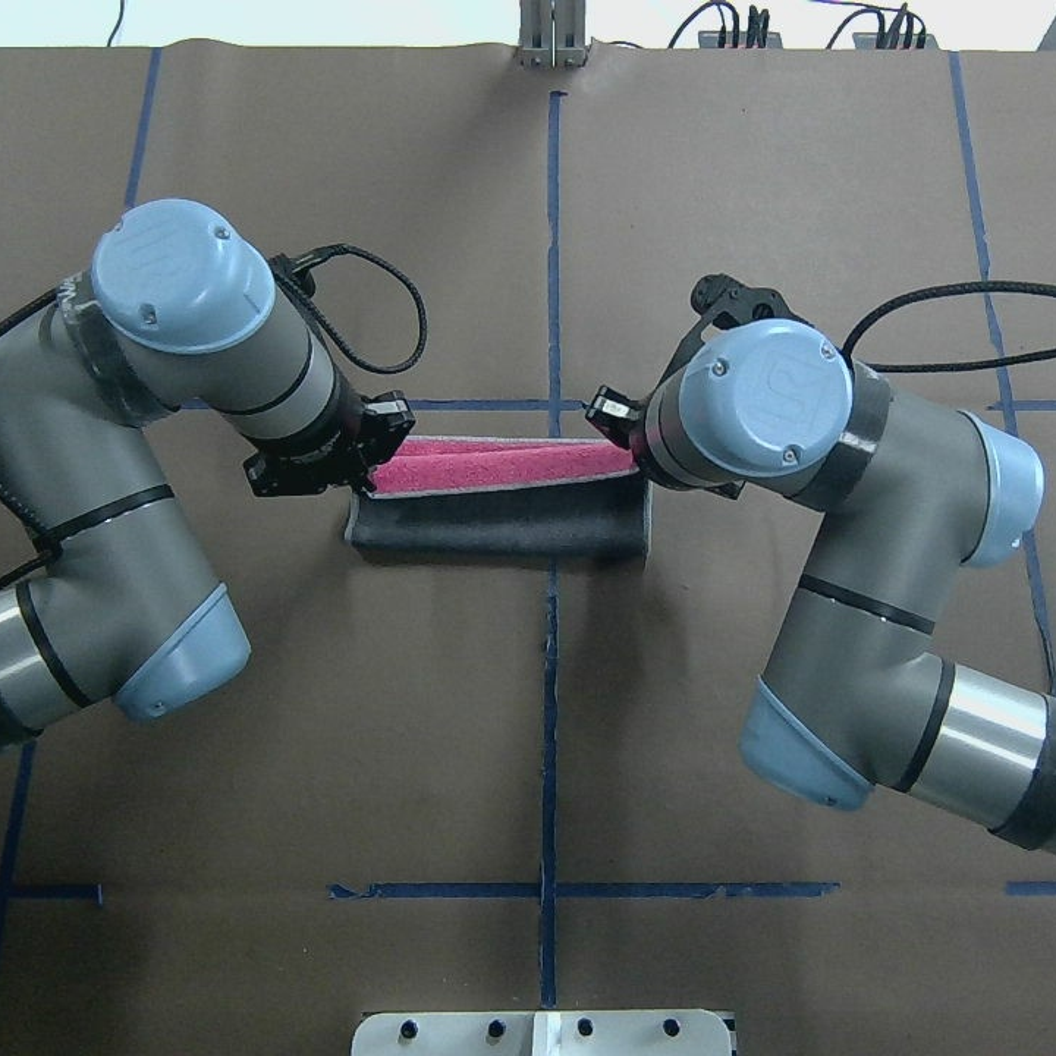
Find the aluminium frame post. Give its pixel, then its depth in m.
(552, 33), 0.991 m
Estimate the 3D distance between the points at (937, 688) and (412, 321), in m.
0.59
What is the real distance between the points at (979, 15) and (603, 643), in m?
0.91
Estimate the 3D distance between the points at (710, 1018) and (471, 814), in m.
0.22
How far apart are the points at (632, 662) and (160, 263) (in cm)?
47.0
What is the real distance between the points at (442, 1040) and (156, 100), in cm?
88.9
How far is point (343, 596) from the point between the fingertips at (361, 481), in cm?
9.5
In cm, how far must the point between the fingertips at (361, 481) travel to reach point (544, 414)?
17.5
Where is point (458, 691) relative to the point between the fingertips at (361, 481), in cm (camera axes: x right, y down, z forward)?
7.8, 16.6, -0.8
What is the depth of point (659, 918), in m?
0.75
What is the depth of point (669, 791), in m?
0.78
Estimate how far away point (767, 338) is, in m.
0.49
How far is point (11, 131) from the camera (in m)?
0.99
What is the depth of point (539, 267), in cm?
94.4
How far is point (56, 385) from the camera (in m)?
0.51
